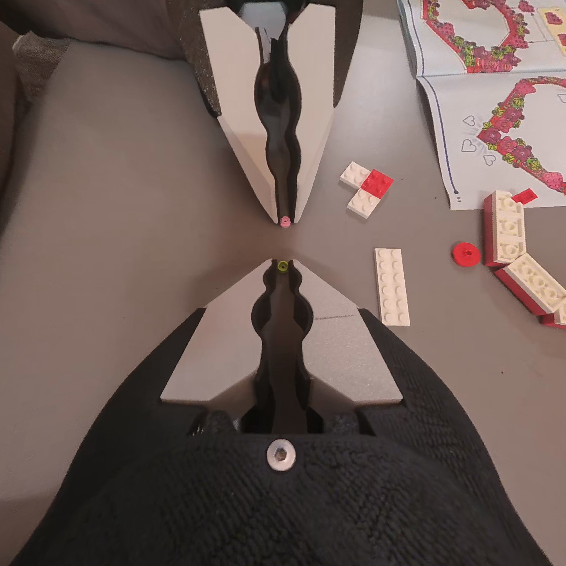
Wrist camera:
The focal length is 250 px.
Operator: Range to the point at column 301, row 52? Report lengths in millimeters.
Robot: 122 millimeters
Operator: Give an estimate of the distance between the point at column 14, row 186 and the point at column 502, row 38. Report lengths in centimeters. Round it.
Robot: 40 centimeters
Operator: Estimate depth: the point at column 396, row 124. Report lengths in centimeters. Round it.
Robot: 19 centimeters
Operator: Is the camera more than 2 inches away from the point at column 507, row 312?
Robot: yes
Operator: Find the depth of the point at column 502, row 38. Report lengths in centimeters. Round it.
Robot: 21 centimeters
